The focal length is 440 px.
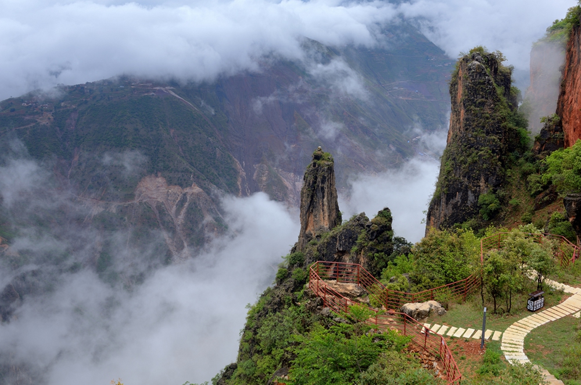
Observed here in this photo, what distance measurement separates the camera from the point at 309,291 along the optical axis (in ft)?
83.8

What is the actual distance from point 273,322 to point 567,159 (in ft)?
86.7

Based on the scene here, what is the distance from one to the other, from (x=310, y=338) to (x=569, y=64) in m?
39.6

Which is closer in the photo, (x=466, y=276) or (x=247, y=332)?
(x=466, y=276)

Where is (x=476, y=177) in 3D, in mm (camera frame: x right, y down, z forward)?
(20660, -1681, 48875)

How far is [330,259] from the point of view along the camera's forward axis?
50.2m

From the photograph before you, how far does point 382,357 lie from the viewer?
56.7 feet

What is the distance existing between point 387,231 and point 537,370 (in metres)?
31.2

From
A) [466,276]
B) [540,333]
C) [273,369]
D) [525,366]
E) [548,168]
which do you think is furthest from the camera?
[548,168]

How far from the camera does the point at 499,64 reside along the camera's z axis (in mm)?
51969

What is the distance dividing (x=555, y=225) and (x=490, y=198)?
13712mm

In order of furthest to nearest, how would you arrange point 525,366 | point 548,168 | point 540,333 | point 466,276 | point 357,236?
point 357,236 → point 548,168 → point 466,276 → point 540,333 → point 525,366

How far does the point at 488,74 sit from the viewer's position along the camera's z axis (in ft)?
162

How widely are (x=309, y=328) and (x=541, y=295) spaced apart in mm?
11891

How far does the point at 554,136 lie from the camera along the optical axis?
4331 centimetres

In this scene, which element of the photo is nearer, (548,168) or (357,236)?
(548,168)

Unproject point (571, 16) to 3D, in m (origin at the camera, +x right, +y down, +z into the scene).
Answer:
(27.24, -17.04, 42.50)

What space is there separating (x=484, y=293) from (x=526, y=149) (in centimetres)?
3107

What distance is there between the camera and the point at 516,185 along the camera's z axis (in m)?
46.6

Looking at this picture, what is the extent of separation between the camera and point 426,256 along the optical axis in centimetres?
2769

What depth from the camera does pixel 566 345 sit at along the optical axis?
58.1 feet

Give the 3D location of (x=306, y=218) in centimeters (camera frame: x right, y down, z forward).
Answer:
(239, 382, 6569)

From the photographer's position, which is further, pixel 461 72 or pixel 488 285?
pixel 461 72
